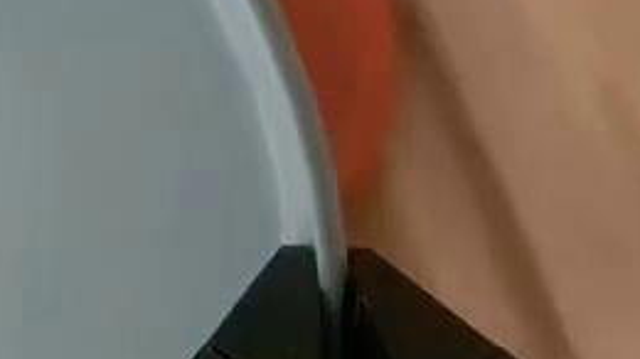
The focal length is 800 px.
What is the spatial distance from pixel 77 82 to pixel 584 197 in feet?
0.868

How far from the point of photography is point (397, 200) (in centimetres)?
36.5

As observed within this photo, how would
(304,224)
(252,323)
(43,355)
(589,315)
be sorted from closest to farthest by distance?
(252,323) → (304,224) → (43,355) → (589,315)

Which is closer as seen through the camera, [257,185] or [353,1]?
[257,185]

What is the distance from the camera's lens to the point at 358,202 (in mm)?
361

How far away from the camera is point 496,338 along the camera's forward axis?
1.156ft

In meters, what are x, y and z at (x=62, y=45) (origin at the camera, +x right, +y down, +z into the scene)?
(-0.041, -0.021, 0.123)

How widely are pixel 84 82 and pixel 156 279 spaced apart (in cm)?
3.3

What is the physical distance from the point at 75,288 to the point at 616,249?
0.863 ft

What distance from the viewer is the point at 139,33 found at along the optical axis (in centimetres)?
11.8

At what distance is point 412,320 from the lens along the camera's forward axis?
0.083m

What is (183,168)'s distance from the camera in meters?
0.120

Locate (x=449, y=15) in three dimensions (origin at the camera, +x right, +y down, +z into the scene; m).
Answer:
(0.057, -0.073, 0.359)

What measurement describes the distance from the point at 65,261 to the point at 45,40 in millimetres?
37

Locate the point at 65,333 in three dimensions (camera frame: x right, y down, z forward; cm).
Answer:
(-4.3, 2.6, 13.3)

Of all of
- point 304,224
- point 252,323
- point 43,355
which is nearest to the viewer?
point 252,323

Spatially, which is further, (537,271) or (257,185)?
(537,271)

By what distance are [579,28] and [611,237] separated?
0.290 feet

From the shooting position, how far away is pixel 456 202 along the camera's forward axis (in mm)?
357

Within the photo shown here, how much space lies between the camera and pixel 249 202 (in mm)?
117

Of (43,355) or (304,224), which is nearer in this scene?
(304,224)

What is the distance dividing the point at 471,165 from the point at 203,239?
250 millimetres

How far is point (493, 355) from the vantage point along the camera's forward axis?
0.075 metres
